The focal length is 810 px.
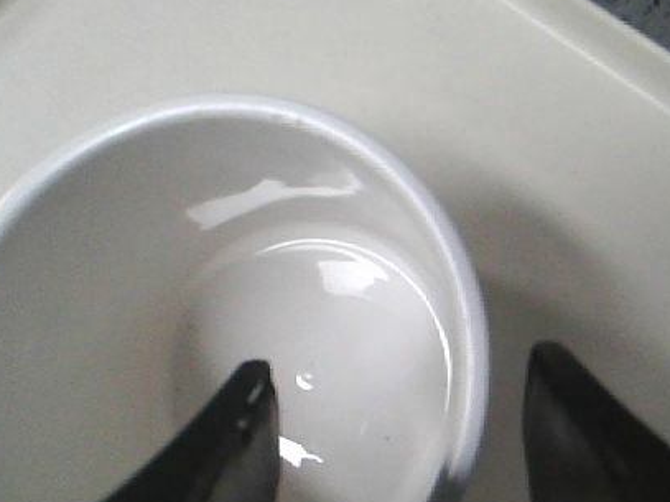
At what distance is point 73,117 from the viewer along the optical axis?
0.820ft

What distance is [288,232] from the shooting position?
0.714 ft

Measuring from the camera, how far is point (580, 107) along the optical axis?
22.0cm

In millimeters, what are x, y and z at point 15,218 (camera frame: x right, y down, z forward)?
(-57, -6, 150)

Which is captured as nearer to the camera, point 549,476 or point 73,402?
point 549,476

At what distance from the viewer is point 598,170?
0.216 meters

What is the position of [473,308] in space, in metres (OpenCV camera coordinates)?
(0.023, 0.009, 0.133)

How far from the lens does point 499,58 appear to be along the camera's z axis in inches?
8.96

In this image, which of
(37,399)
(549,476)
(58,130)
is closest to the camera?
(549,476)

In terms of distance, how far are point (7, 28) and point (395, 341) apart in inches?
6.19

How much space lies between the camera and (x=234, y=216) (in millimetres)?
200

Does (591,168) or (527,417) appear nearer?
(527,417)

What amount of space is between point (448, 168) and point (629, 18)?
6.8 centimetres

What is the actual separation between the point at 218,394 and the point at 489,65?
0.508 ft

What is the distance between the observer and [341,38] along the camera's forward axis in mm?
239

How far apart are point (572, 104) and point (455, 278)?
4.30 inches

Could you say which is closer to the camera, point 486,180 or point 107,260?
point 107,260

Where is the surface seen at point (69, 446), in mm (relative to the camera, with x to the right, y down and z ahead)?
(-53, 39, 173)

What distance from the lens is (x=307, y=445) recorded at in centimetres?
21.4

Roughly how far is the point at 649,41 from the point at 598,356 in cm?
8.5

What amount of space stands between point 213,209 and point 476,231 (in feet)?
0.239

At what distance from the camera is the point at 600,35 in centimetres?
21.8

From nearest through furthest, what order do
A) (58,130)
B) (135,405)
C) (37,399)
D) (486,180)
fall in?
(37,399), (135,405), (486,180), (58,130)
